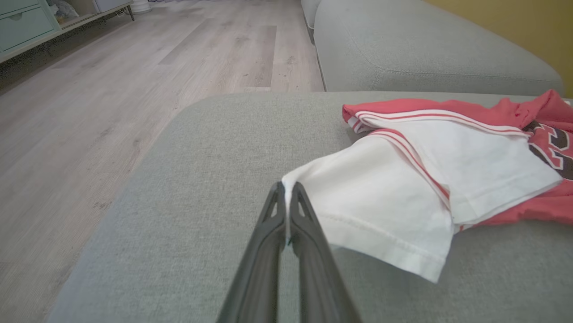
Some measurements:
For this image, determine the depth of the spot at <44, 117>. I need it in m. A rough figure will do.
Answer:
0.94
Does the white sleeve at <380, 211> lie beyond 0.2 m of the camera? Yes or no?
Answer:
No
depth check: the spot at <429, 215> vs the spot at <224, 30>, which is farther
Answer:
spot at <224, 30>
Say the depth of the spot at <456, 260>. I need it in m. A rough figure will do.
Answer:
0.15
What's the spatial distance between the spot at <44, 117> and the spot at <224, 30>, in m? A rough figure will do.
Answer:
1.42
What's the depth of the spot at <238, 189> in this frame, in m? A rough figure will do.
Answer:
0.21
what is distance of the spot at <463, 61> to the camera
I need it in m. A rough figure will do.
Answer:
0.51
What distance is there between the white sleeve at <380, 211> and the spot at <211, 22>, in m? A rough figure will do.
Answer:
2.45
